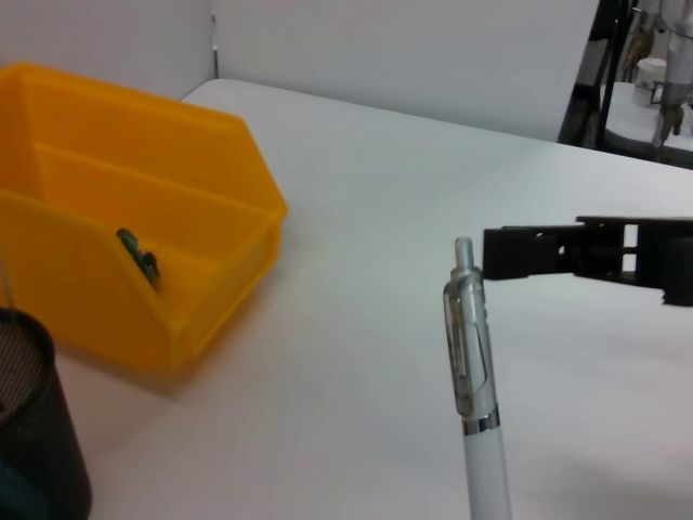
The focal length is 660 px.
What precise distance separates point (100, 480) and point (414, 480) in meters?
0.167

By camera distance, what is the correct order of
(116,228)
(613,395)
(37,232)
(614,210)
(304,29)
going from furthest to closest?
1. (304,29)
2. (614,210)
3. (116,228)
4. (613,395)
5. (37,232)

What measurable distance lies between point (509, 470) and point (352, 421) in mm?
92

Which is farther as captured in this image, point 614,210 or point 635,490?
point 614,210

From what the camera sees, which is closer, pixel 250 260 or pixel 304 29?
pixel 250 260

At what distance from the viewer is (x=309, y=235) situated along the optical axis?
0.537 meters

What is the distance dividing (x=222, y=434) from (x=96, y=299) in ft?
0.341

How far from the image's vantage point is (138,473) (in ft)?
1.167

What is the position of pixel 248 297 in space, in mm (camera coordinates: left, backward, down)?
(65, -473, 25)

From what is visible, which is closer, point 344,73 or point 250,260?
point 250,260

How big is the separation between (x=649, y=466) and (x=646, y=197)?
31.2 centimetres

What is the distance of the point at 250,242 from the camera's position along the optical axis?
42.3cm

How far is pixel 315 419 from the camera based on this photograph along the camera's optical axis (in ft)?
1.282

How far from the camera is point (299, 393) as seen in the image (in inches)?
15.95

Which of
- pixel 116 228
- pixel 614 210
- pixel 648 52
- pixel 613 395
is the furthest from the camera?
pixel 648 52

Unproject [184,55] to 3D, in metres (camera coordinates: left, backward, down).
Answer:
(0.165, -0.710, -0.221)

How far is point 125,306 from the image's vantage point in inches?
14.15

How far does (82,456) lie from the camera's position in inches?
12.91

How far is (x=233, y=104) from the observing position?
0.722m

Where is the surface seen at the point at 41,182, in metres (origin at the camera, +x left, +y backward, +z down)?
(0.228, -0.510, -0.061)

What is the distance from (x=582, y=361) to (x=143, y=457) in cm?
28.2

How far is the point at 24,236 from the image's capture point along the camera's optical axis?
36.0 centimetres

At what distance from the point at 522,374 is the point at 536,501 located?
9.2cm
